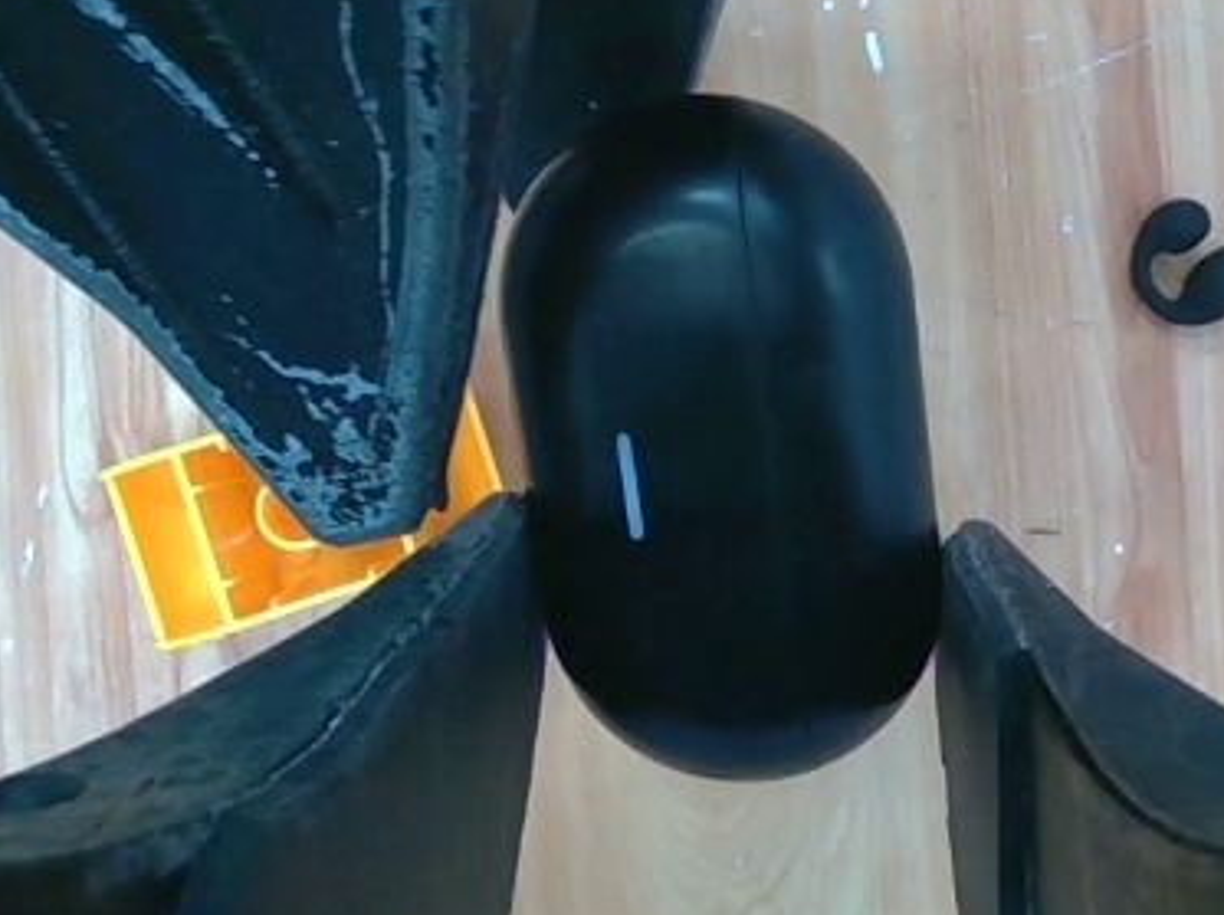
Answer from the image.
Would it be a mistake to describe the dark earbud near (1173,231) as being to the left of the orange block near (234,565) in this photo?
yes

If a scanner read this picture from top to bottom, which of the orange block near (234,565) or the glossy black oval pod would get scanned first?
the glossy black oval pod

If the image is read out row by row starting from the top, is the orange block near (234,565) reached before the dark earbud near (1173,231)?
no

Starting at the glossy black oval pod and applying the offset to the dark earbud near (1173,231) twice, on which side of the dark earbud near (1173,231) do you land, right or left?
right

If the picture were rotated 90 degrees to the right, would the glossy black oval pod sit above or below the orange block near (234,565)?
below

